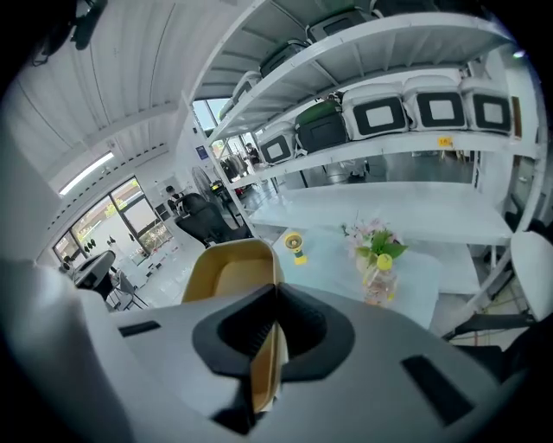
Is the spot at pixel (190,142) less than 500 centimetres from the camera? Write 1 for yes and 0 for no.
1
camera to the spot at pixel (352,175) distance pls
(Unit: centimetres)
It's roughly 203.6 centimetres from the lens.
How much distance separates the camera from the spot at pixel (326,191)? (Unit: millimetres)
The camera is 1116 millimetres from the spot at pixel (326,191).
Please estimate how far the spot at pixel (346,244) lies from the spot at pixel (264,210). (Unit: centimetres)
About 86.8 centimetres.
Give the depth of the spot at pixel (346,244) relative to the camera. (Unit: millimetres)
540 millimetres.
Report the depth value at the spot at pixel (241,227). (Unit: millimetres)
Roughly 1654 millimetres.
